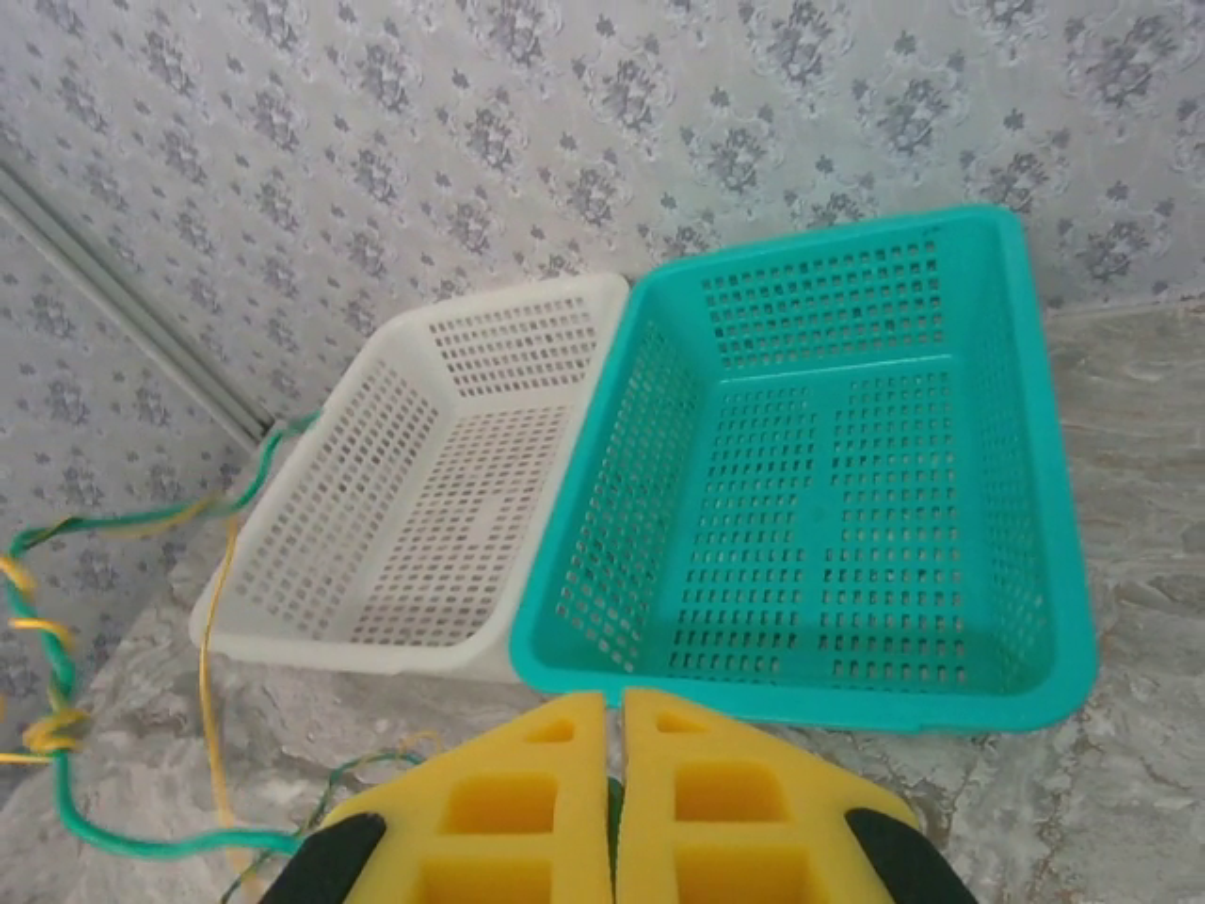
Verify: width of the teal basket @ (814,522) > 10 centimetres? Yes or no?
yes
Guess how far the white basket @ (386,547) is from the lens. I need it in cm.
In this image, the depth of the white basket @ (386,547) is roughly 63.0 centimetres.
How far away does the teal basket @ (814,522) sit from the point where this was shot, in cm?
From where the picture was taken, the teal basket @ (814,522) is about 48.1 centimetres away.
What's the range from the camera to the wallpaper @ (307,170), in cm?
The wallpaper @ (307,170) has a depth from the camera of 61.5 centimetres.
